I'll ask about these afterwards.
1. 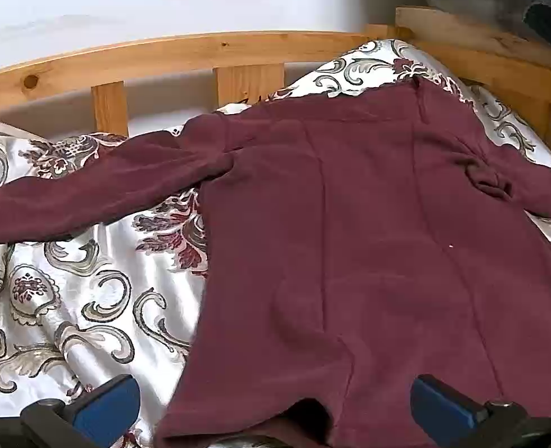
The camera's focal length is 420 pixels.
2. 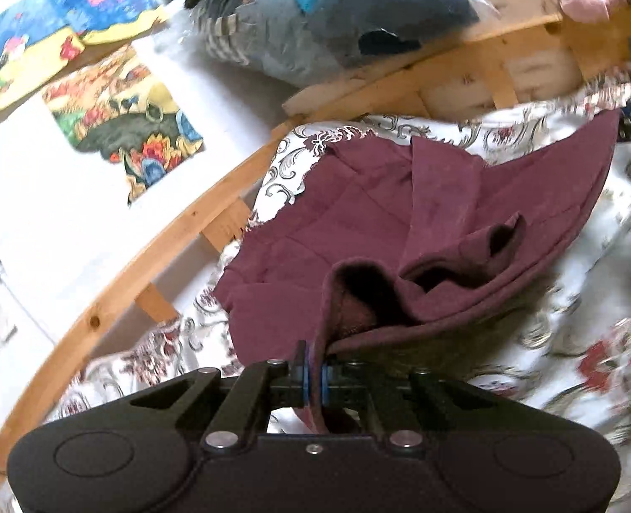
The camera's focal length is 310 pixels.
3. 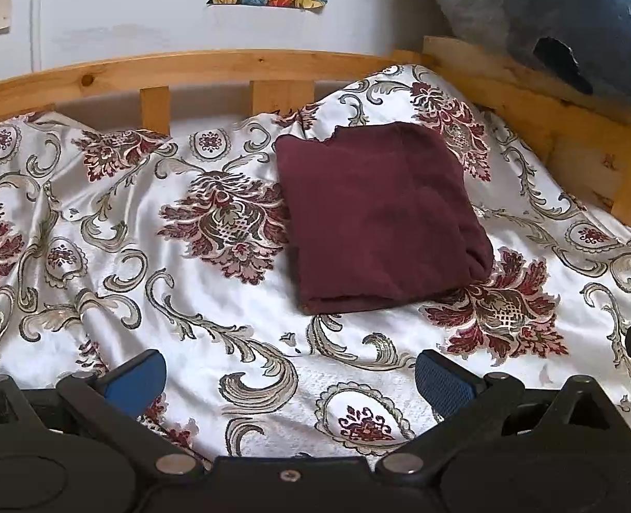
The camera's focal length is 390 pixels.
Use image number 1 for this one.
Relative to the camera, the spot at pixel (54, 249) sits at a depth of 374 mm.
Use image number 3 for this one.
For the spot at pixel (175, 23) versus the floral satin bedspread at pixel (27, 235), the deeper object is the spot at pixel (175, 23).
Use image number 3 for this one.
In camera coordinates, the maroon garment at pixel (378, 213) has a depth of 375 mm.
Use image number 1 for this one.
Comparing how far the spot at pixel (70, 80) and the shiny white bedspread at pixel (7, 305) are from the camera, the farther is the spot at pixel (70, 80).
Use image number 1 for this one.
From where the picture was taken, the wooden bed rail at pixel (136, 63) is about 539 mm away.
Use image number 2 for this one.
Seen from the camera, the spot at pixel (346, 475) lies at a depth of 47 mm.
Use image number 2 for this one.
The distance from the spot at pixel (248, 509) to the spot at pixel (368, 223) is 419 mm.
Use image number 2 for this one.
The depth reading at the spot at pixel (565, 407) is 139 mm.
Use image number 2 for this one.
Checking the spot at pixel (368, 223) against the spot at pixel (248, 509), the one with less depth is the spot at pixel (248, 509).
